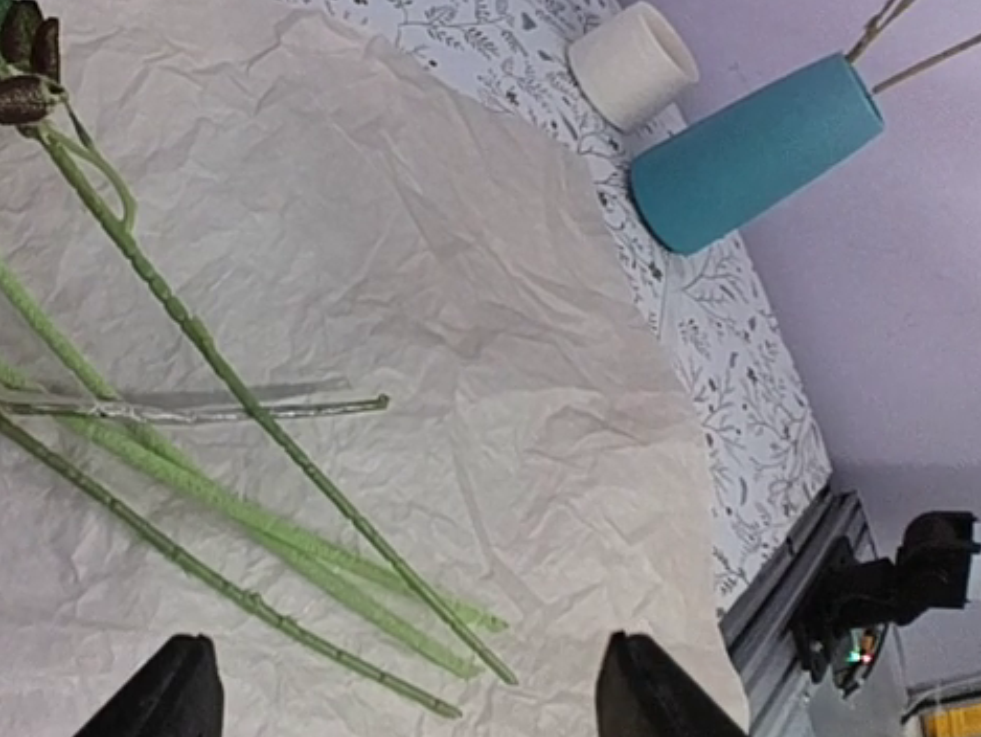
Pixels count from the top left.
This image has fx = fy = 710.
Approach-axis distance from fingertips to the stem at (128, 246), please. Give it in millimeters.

157 millimeters

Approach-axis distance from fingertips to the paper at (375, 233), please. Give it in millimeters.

273 millimeters

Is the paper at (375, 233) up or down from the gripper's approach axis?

down

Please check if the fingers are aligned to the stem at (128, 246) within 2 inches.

no

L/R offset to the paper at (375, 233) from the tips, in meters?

0.018 meters left

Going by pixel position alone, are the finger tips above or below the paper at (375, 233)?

below

